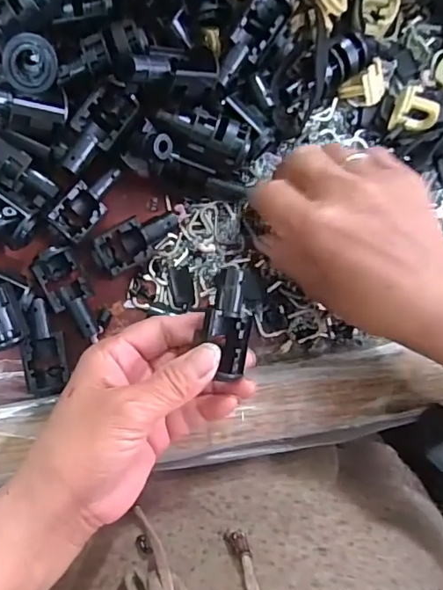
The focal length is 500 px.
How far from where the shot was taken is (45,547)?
0.674ft

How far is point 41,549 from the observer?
204 mm

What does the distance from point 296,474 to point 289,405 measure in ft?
0.16

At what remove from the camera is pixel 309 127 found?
33.3cm

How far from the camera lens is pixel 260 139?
0.29 m

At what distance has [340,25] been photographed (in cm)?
33.0

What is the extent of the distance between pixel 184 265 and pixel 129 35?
126mm

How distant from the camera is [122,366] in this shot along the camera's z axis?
0.24 metres

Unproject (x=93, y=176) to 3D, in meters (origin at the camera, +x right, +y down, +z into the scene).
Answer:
(-0.076, -0.066, 0.280)

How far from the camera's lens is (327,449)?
337 millimetres

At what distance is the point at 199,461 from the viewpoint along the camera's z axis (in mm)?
288

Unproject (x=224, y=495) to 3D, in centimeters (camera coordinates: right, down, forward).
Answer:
(-0.2, 12.0, 29.5)

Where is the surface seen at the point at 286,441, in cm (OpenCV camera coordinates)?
(3.4, 8.9, 30.6)

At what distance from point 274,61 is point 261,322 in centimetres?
15.1

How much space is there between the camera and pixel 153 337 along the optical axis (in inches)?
9.96

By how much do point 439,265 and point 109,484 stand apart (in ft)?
0.59

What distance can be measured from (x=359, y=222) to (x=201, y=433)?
0.450 feet
